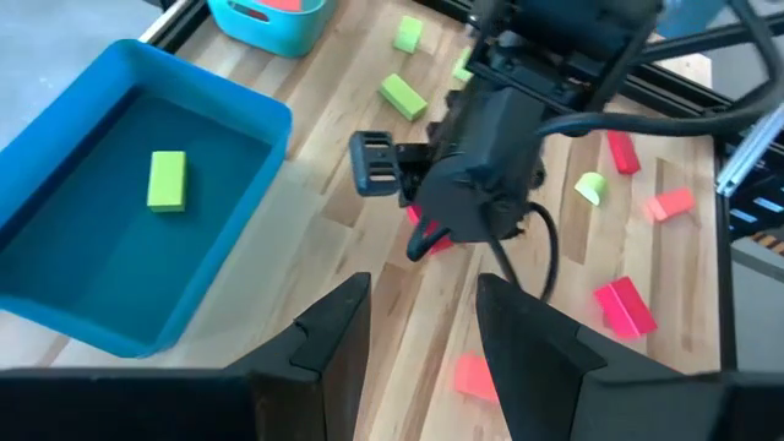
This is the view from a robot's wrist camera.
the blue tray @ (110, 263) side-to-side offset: 27.0 cm to the left
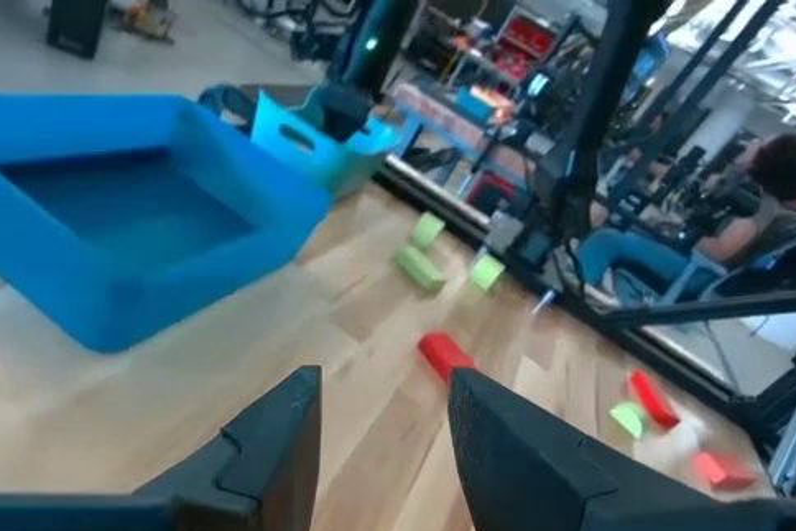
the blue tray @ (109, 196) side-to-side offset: 20.5 cm to the left
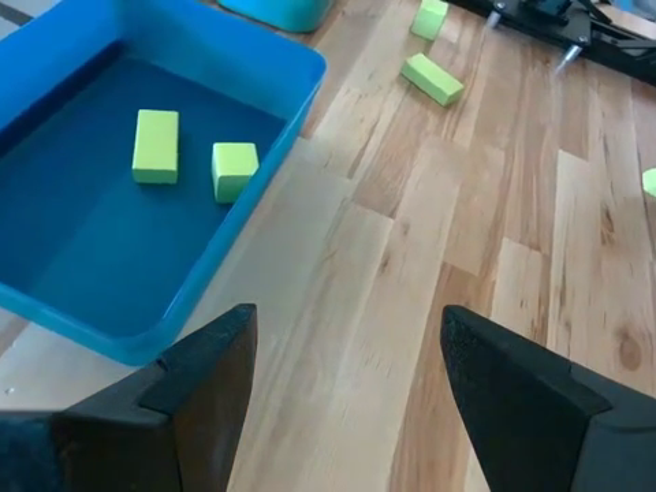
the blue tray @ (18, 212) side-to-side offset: 20.5 cm to the left
